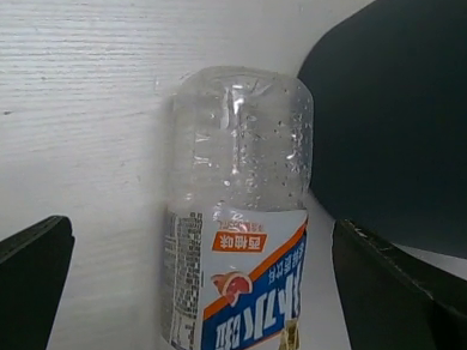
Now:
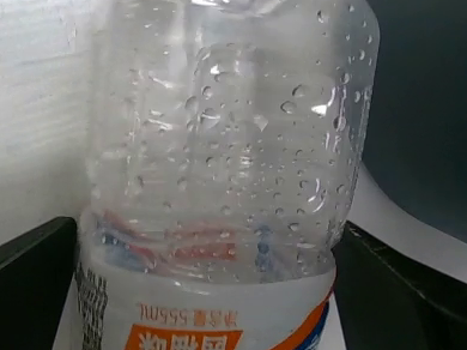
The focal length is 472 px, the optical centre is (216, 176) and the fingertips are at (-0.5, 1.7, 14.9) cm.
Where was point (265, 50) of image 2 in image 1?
[263, 107]
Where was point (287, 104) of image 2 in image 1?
[277, 129]
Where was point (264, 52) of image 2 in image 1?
[262, 107]
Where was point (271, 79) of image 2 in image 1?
[267, 119]
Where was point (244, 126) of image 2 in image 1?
[258, 140]
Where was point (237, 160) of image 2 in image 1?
[256, 154]
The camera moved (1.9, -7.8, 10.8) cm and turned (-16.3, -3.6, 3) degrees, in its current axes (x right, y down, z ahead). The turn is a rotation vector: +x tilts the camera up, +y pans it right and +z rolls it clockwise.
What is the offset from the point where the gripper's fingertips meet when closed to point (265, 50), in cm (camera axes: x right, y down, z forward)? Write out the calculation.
Same point in image 1: (263, 107)
Lens distortion: small
Corrected for the turn = (263, 107) rotated by (16.3, 3.6, -3) degrees = (291, -45)
Disparity in y = -45 − 50 = -95 px
Pixels from centre = -45 − 176 = -221 px
Depth = (focal length × move down − pixels from centre × move ahead) / disparity = (472 × (-7.8) − (-221) × 10.8) / (-95) = (-3681.6 − (-2386.8)) / (-95) = -1294.8 / (-95) = 13.6 cm
Right of the camera = (x − centre x) × depth / focal length = (265 − 216) × 13.6 / 472 = 1.4 cm
Down from the camera = (y − centre y) × depth / focal length = (50 − 176) × 13.6 / 472 = -3.6 cm
Offset = (right, down, depth) − fingertips = (1.4, -3.6, 13.6) − (-0.5, 1.7, 14.9) = (1.9, -5.3, -1.3) cm
Between the fingers? no
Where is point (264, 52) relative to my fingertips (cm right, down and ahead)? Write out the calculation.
Same point in image 1: (262, 107)
Lens distortion: small
Corrected for the turn = (262, 107) rotated by (16.3, 3.6, -3) degrees = (290, -45)
Disparity in y = -45 − 52 = -97 px
Pixels from centre = -45 − 176 = -221 px
Depth = (focal length × move down − pixels from centre × move ahead) / disparity = (472 × (-7.8) − (-221) × 10.8) / (-97) = (-3681.6 − (-2386.8)) / (-97) = -1294.8 / (-97) = 13.3 cm
Right of the camera = (x − centre x) × depth / focal length = (264 − 216) × 13.3 / 472 = 1.4 cm
Down from the camera = (y − centre y) × depth / focal length = (52 − 176) × 13.3 / 472 = -3.5 cm
Offset = (right, down, depth) − fingertips = (1.4, -3.5, 13.3) − (-0.5, 1.7, 14.9) = (1.9, -5.2, -1.6) cm
Between the fingers? no
